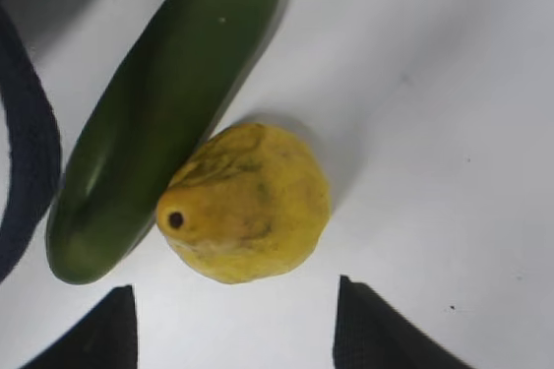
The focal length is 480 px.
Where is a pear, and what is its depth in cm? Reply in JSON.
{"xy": [250, 201], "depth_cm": 17.0}
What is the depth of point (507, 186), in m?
0.230
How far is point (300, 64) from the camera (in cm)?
23.4
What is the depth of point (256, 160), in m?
0.185
